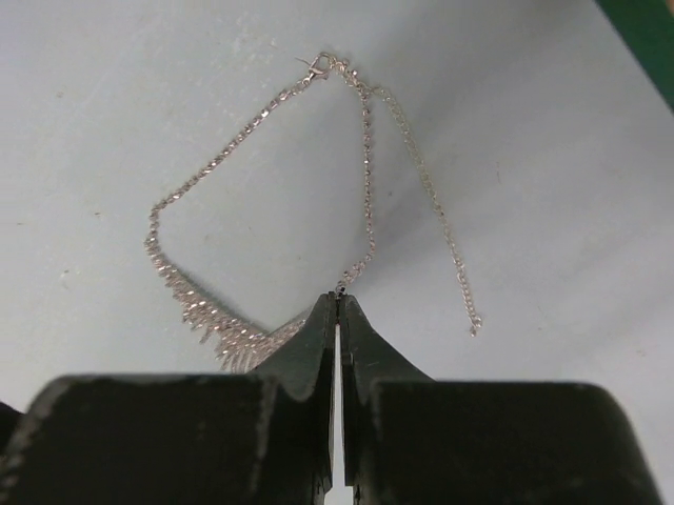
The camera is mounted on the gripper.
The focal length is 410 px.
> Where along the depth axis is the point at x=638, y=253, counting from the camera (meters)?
Approximately 0.158 m.
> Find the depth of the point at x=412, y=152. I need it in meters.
Approximately 0.140 m.
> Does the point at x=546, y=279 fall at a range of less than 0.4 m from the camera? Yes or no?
Yes.
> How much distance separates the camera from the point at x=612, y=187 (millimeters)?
Approximately 145 mm.
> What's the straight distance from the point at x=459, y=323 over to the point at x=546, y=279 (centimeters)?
Approximately 3.9 cm.
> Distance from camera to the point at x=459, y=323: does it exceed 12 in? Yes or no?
No.
